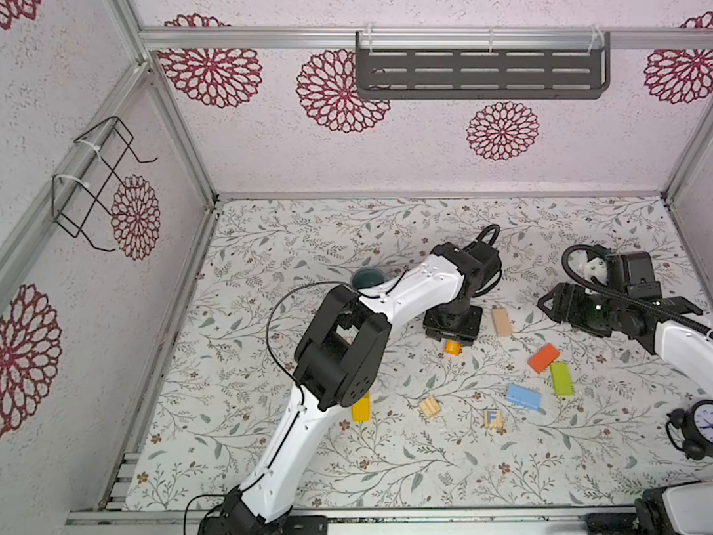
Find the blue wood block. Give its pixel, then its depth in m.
(517, 394), 0.904 m
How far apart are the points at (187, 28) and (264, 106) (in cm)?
20.8
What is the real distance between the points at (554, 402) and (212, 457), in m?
0.613
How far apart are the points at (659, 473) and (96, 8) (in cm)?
126.3
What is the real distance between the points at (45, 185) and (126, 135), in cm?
17.8
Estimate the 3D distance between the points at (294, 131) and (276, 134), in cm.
4.7
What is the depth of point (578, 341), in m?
0.984
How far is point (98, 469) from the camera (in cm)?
86.2
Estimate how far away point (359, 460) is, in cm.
83.4
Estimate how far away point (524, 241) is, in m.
1.154
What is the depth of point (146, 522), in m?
0.785
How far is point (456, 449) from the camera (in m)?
0.849
